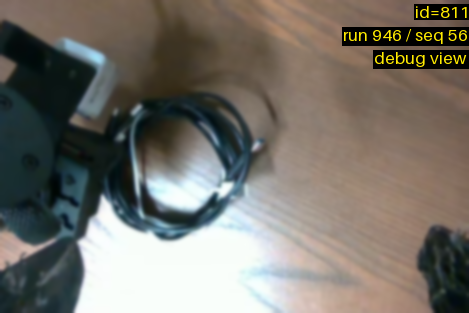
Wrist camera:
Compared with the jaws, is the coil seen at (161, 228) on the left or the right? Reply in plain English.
It's left for the coil seen at (161, 228).

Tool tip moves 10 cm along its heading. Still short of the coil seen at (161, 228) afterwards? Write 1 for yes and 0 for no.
1

